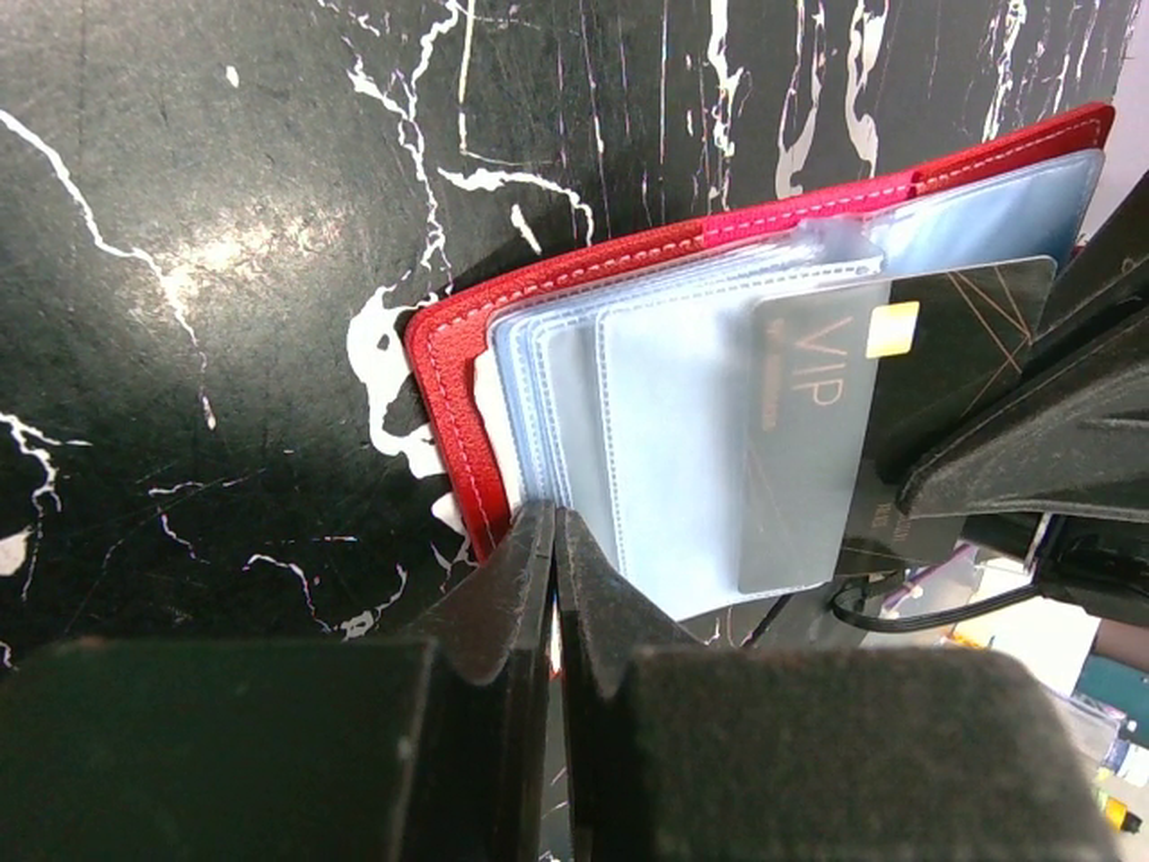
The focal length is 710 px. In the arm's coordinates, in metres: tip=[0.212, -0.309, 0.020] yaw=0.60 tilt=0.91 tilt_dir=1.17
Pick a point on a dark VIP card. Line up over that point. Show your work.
Dark VIP card: at (871, 369)
Where the gripper would land: (528, 510)
Gap right in the image ≈ 0.038 m
Gap up in the image ≈ 0.037 m
Image right, in the arm's axes = (cos(yaw), sin(yaw)) = (cos(0.60), sin(0.60)) = (0.825, 0.565)
Image up, in the arm's axes = (-sin(yaw), cos(yaw)) = (-0.565, 0.825)
Move = gap right · image right + gap up · image up = 0.038 · (0.825, 0.565) + 0.037 · (-0.565, 0.825) = (0.010, 0.052) m
Target = tip + move = (0.212, -0.309) + (0.010, 0.052) = (0.222, -0.257) m
Distance to move = √(0.010² + 0.052²) = 0.053 m
Lined up already (within 0.02 m)? 0.053 ≥ 0.02, so no
